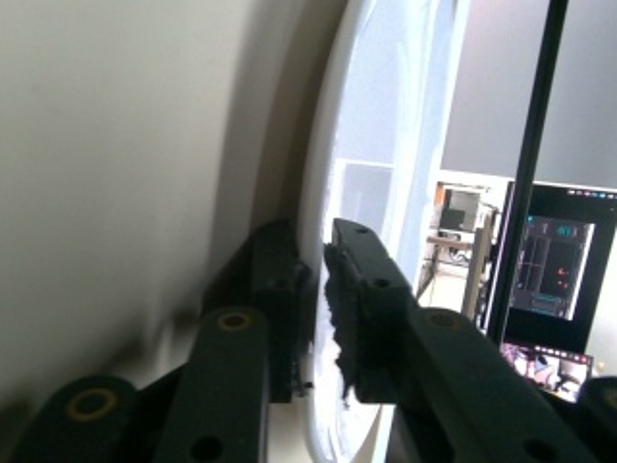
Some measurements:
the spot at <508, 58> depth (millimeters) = 1222
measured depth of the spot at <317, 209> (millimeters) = 90
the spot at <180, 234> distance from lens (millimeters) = 78
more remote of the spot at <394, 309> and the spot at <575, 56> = spot at <575, 56>
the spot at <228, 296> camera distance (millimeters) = 85
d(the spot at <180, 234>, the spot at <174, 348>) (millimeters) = 21
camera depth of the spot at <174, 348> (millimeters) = 72
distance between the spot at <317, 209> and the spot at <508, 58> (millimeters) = 1350
